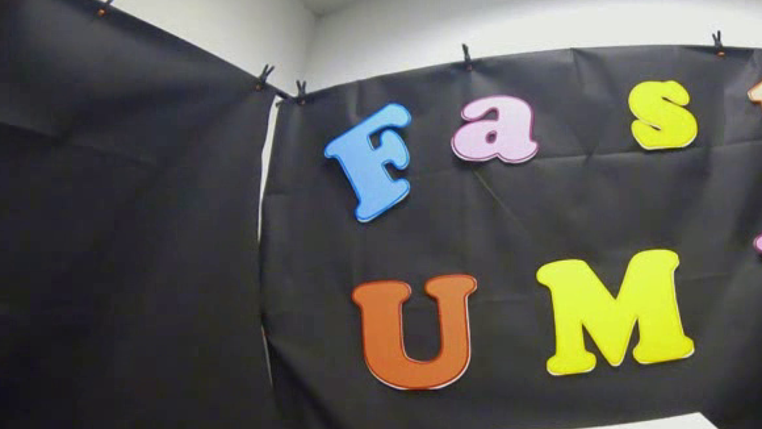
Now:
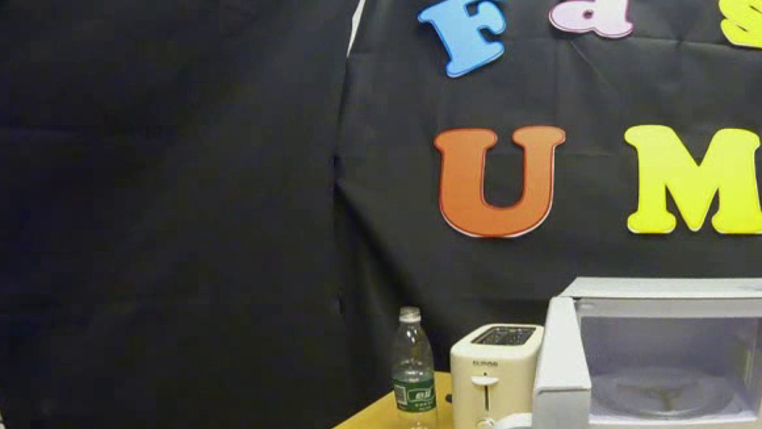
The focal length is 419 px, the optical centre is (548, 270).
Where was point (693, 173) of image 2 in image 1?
[609, 306]
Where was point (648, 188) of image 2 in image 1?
[564, 329]
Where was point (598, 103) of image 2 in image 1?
[508, 240]
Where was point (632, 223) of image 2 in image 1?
[552, 366]
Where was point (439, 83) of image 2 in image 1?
[351, 230]
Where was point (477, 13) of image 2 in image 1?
[381, 145]
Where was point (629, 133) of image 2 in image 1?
[542, 272]
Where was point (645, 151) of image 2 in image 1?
[559, 291]
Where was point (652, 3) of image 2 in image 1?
[558, 112]
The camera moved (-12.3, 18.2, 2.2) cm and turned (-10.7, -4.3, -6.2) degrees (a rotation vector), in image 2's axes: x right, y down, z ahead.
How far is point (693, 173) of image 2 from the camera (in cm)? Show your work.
In image 1: (609, 306)
Lens distortion: too large to triangulate
Depth by eye ~ 89.7 cm
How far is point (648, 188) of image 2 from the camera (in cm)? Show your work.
In image 1: (564, 329)
Lens distortion: too large to triangulate
Depth by eye ~ 90.8 cm
